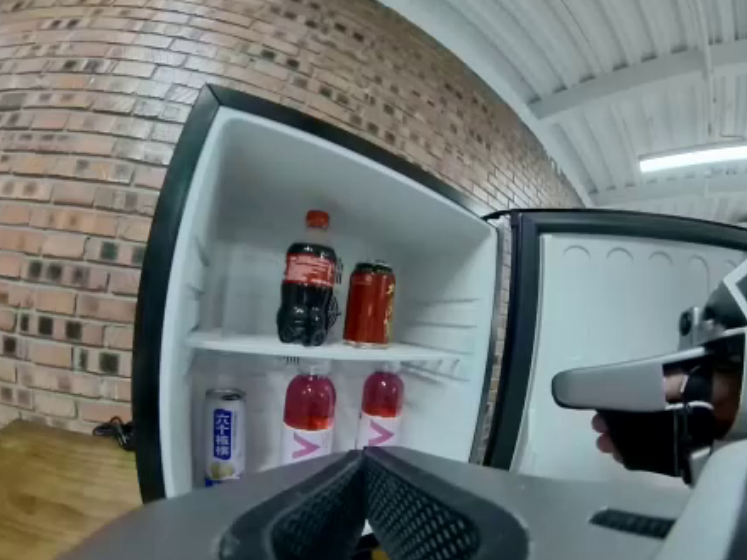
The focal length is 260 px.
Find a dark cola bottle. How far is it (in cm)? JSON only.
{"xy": [308, 287], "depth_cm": 28.3}
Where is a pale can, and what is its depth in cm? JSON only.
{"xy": [226, 436], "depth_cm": 25.7}
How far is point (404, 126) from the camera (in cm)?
75.6
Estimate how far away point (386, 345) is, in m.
0.35
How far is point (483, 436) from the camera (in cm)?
34.2
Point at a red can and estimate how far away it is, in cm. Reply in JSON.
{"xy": [369, 304], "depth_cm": 33.5}
